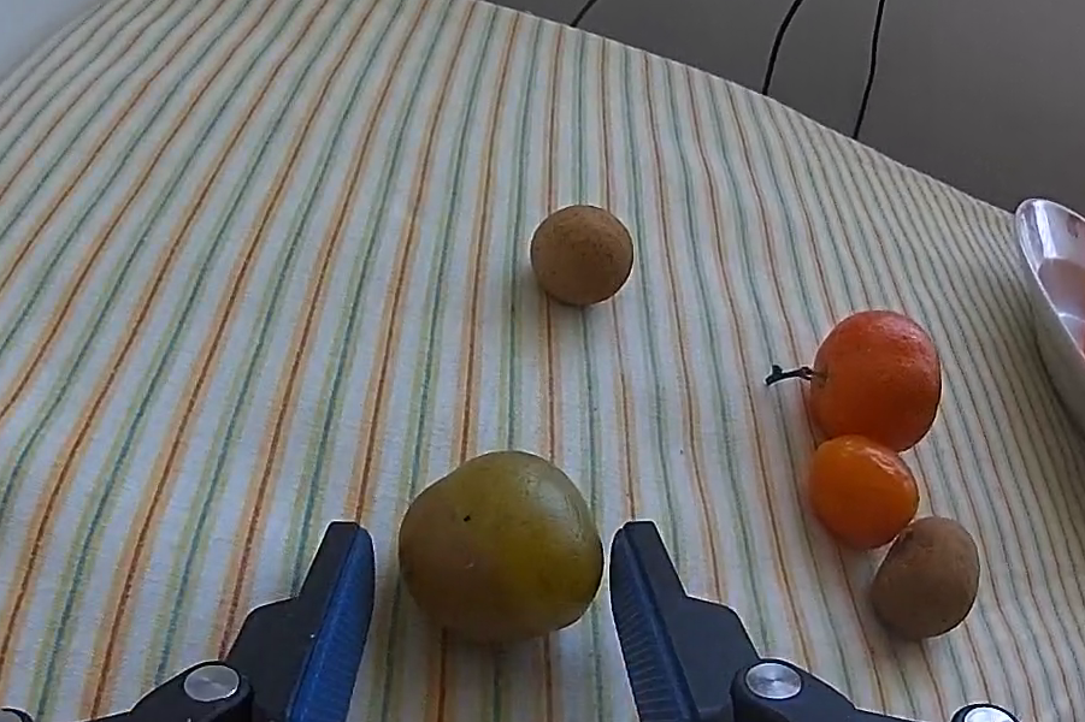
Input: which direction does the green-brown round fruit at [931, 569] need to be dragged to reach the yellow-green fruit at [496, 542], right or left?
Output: Left
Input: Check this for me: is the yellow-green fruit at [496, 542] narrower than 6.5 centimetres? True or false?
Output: True
